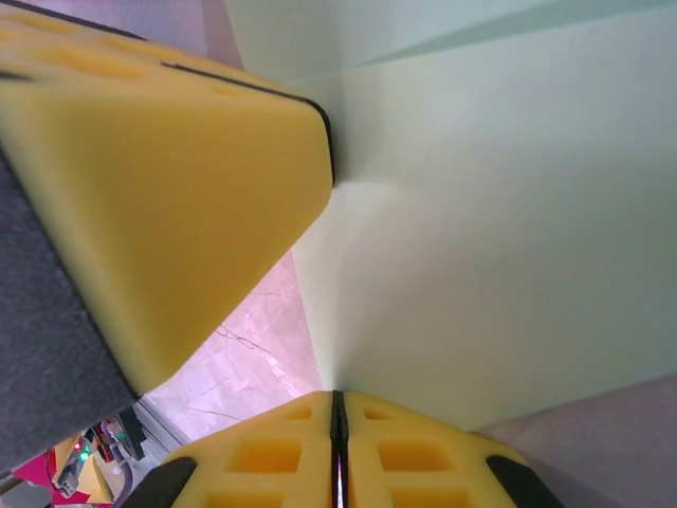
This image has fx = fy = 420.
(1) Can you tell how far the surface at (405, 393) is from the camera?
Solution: Approximately 0.077 metres.
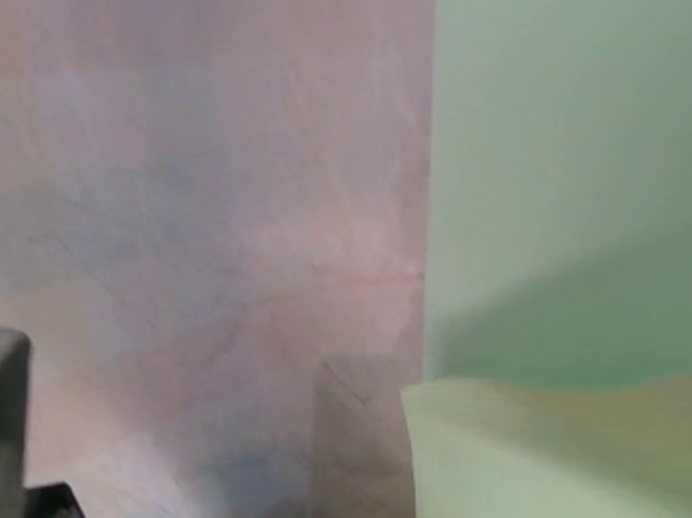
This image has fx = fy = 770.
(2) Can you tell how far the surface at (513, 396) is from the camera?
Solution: Approximately 0.116 metres.
